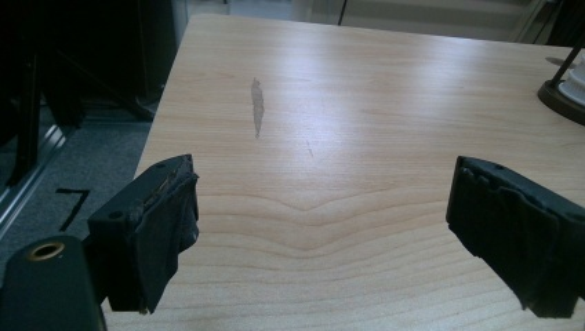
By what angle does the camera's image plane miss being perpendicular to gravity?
50 deg
